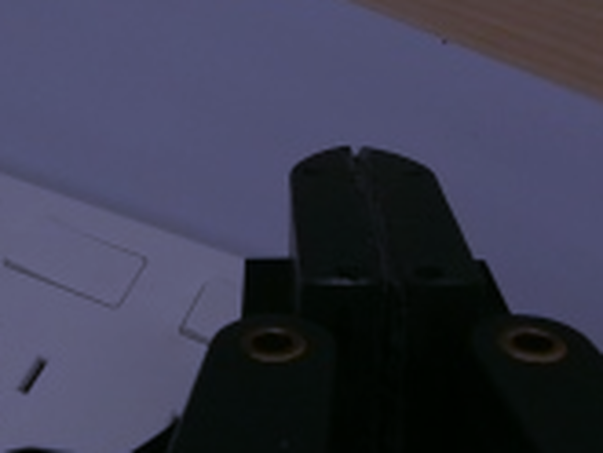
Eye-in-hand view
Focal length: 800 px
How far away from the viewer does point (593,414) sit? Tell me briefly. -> Roughly 6.3 centimetres.
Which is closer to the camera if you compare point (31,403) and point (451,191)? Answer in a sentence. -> Point (31,403) is closer.
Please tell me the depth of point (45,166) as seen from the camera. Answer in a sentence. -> Its depth is about 22.6 centimetres.
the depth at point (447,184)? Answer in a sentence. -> I'd estimate 22.2 centimetres.
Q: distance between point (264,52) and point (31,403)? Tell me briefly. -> ~13.8 centimetres
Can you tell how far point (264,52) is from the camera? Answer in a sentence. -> Point (264,52) sits about 25.3 centimetres away.
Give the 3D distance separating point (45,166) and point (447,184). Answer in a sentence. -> I get 11.4 centimetres.
